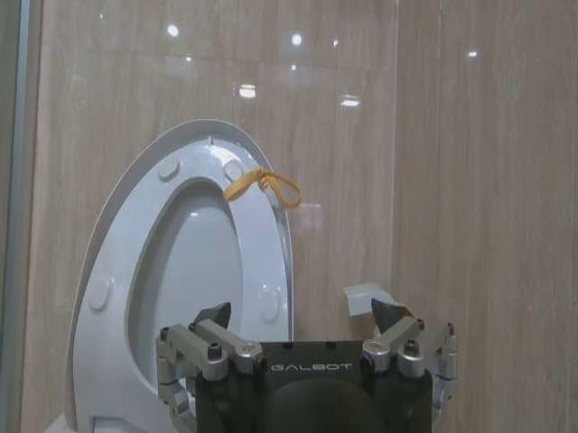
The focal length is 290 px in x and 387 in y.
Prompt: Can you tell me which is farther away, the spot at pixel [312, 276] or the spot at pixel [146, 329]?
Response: the spot at pixel [312, 276]

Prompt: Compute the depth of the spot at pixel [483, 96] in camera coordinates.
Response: around 37.9 cm

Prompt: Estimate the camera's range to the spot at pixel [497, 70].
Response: around 35.5 cm

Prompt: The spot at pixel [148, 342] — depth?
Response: around 54.1 cm

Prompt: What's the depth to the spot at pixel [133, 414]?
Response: around 48.8 cm

